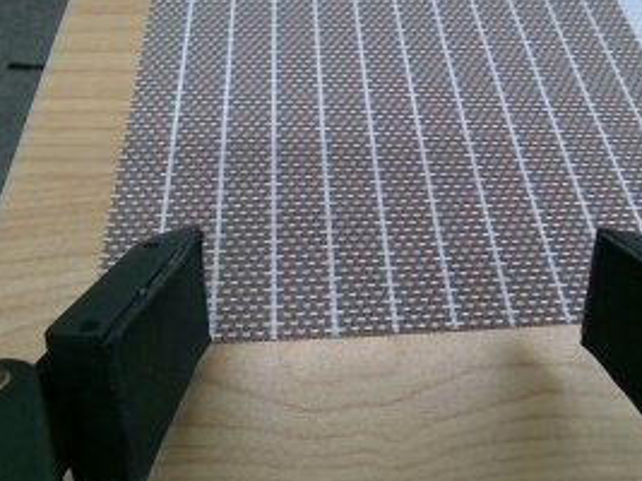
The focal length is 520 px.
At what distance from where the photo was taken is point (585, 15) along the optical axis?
165 millimetres

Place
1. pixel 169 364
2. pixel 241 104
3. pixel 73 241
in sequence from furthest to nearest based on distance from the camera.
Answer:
pixel 241 104, pixel 73 241, pixel 169 364

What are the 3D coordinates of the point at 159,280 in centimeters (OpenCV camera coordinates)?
(-2.3, 0.6, 7.7)

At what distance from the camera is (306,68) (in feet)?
0.498

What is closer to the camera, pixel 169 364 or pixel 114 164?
pixel 169 364

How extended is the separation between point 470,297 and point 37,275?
9.8cm

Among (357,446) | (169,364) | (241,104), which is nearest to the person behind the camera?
(169,364)

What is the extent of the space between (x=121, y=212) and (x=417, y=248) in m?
0.072

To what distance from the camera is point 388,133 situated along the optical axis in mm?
141

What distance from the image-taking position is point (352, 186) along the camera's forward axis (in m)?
0.132

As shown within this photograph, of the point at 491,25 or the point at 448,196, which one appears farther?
the point at 491,25

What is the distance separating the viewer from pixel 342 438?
10.4 cm

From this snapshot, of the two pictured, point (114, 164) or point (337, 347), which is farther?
point (114, 164)

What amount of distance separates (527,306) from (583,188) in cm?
3.9

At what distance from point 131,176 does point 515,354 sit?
10.1 cm

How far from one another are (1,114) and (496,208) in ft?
3.450

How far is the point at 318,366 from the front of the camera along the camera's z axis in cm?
11.1

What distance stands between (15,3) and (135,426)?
130.0 cm

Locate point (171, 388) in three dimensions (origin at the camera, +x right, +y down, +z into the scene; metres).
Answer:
(-0.022, 0.022, 0.079)

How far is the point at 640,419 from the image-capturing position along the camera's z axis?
0.343 ft

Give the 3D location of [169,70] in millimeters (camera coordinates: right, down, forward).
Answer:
(-43, -49, 151)

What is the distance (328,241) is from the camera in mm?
125

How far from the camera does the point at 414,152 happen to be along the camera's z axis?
0.138m
